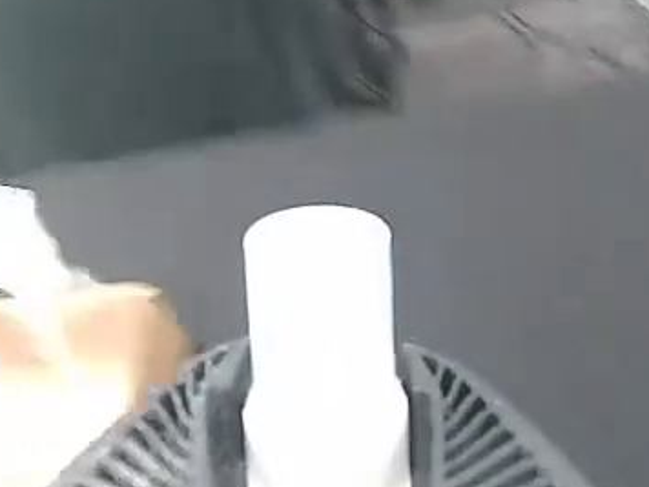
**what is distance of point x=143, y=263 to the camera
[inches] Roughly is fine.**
20

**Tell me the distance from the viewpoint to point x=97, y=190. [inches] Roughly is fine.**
22

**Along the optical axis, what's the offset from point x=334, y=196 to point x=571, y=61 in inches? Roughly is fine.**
40

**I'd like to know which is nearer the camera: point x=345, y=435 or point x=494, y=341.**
point x=345, y=435

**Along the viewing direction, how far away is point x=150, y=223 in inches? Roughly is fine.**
20

